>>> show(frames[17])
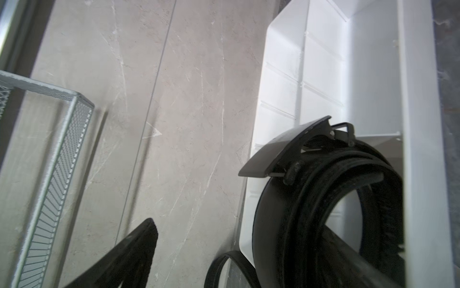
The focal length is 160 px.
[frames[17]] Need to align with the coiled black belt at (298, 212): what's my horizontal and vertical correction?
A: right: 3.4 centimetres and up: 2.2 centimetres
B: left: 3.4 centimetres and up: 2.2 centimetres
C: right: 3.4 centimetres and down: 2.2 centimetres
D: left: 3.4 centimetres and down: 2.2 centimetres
A
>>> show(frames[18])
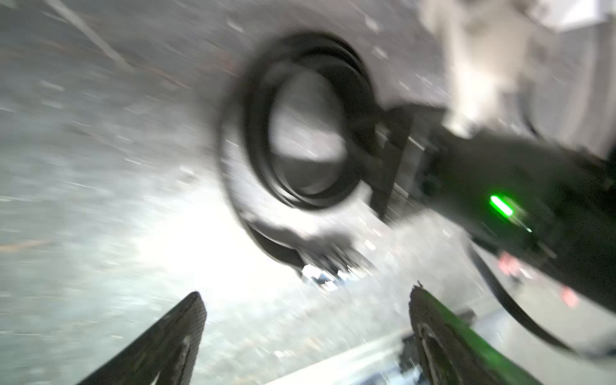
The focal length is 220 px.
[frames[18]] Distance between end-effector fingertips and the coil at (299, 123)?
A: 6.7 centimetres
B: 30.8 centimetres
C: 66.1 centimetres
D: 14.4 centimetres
D
